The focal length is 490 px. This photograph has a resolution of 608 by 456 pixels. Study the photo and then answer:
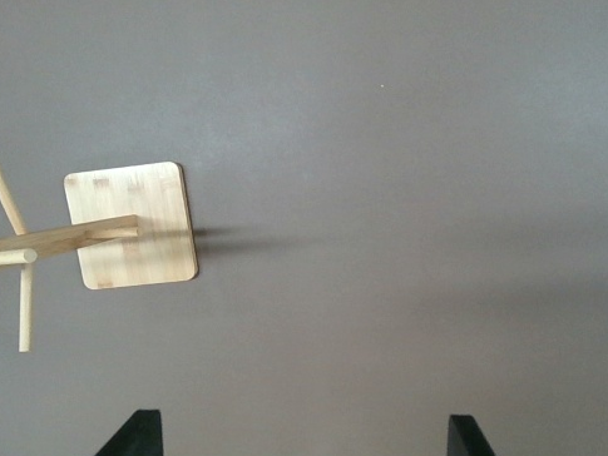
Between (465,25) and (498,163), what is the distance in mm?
175

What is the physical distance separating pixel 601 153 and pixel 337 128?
338mm

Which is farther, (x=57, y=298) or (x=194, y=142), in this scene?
(x=57, y=298)

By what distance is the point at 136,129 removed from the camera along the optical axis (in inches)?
26.28

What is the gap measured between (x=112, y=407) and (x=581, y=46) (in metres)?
0.81

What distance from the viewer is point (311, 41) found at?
2.060 feet

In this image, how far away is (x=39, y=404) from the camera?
73.1cm

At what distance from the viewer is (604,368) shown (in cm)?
62.7

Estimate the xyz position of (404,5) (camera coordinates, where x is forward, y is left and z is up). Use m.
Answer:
(0.610, -0.125, 0.275)

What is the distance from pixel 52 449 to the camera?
29.07 inches

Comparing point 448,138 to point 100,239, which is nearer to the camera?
point 100,239

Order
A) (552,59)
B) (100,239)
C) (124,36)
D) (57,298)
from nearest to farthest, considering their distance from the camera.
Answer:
(100,239) < (552,59) < (124,36) < (57,298)

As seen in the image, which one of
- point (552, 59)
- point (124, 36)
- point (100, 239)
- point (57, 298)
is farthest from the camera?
point (57, 298)

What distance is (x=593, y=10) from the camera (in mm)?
584

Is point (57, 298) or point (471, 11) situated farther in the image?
point (57, 298)

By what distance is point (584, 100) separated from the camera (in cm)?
59.6

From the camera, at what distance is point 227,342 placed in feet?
2.25

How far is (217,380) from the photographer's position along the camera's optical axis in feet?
2.28

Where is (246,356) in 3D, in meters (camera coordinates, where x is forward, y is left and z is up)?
(0.685, 0.081, -0.183)

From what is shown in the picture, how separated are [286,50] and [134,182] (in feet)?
0.86

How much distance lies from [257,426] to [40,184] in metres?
0.45

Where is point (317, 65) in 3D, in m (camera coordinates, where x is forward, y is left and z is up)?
(0.630, -0.018, 0.205)

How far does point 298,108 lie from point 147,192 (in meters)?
0.23
